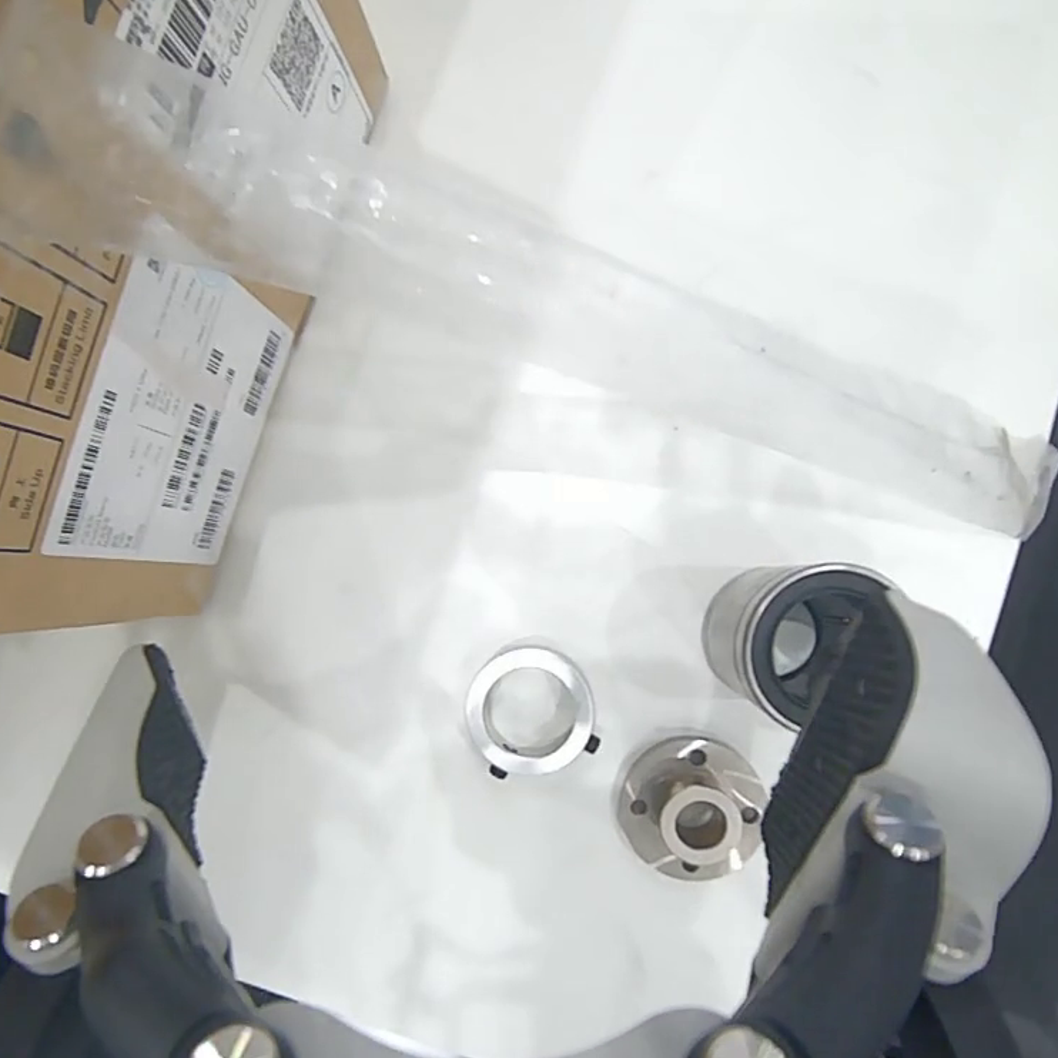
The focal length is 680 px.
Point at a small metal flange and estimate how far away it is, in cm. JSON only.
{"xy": [689, 803], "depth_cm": 25.7}
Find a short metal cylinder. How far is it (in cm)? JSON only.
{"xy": [772, 620], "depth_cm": 19.8}
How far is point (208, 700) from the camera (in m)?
0.296
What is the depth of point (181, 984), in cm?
6.7
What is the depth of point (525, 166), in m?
0.269
